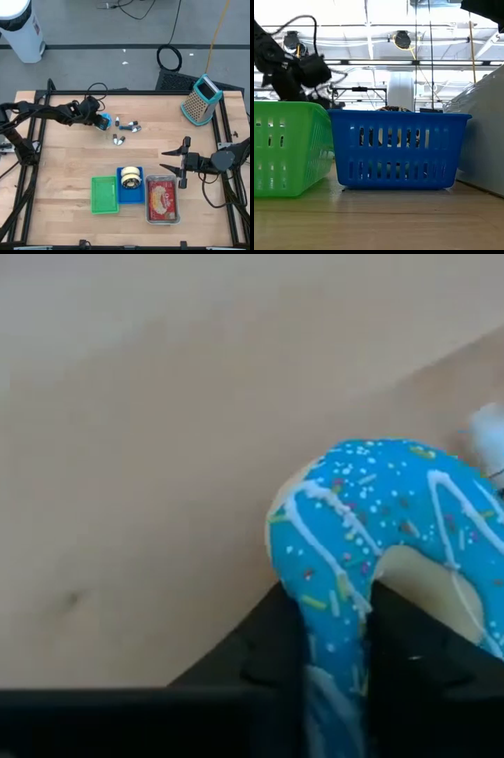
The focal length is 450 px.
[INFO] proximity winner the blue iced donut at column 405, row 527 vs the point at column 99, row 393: the blue iced donut at column 405, row 527
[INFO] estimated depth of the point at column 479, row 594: 93 mm
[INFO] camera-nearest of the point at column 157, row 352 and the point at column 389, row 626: the point at column 389, row 626
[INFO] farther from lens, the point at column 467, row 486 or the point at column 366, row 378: the point at column 366, row 378
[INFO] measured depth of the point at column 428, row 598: 95 mm
